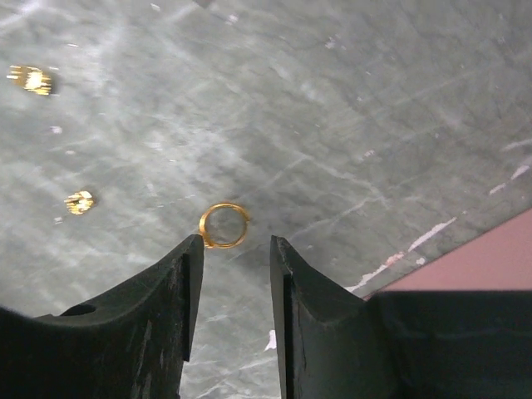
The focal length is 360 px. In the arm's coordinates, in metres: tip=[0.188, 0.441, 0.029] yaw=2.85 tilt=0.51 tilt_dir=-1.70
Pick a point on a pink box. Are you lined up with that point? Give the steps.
Pink box: at (523, 249)
Going straight down, the gripper lands at: (241, 222)
Gap right in the picture ≈ 0.127 m
Gap up in the picture ≈ -0.009 m
Picture right, in the arm's axes = (cos(yaw), sin(yaw)) = (cos(2.85), sin(2.85)) = (-0.958, 0.287)
Picture up, in the arm's axes = (-sin(yaw), cos(yaw)) = (-0.287, -0.958)
Move = gap right × picture right + gap up × picture up = 0.127 × (-0.958, 0.287) + (-0.009) × (-0.287, -0.958) = (-0.119, 0.045) m
Target = tip + move = (0.188, 0.441) + (-0.119, 0.045) = (0.069, 0.486) m
Distance to move = √((-0.119)² + 0.045²) = 0.127 m
Lined up (within 0.02 m)? 0.127 ≥ 0.02, so no
